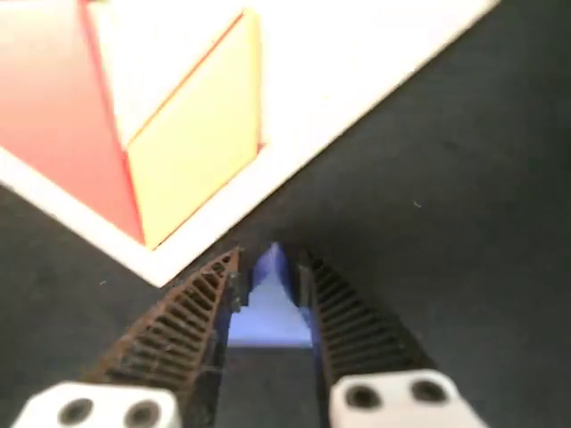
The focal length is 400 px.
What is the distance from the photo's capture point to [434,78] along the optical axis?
0.107 m

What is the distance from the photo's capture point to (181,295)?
10.4 centimetres

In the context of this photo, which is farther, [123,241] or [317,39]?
[123,241]

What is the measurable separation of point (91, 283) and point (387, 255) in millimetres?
107

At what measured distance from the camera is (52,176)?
0.386 ft

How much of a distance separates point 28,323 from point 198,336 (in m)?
0.106

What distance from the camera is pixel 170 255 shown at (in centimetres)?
13.2

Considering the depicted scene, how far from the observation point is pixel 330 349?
0.089 metres

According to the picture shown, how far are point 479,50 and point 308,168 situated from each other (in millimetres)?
54

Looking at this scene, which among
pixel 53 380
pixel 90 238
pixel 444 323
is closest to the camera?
pixel 90 238

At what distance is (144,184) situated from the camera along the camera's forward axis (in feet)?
0.386

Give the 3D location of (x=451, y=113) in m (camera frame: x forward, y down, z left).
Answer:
(0.112, -0.026, -0.047)

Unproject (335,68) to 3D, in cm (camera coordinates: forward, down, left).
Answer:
(10.3, -3.5, -1.4)

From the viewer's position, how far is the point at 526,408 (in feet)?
0.573

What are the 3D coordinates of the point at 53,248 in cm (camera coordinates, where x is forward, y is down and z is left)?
(14.1, 1.4, 7.9)

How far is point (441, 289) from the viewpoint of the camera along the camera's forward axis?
0.470 feet

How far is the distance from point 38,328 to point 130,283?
4.7cm

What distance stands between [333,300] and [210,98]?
0.199 ft

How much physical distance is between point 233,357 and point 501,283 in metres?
0.105

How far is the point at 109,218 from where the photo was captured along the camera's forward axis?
12.4 centimetres

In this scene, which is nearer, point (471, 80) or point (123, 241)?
point (471, 80)

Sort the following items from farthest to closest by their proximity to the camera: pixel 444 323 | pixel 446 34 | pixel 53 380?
pixel 53 380, pixel 444 323, pixel 446 34

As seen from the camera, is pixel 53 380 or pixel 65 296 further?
pixel 53 380
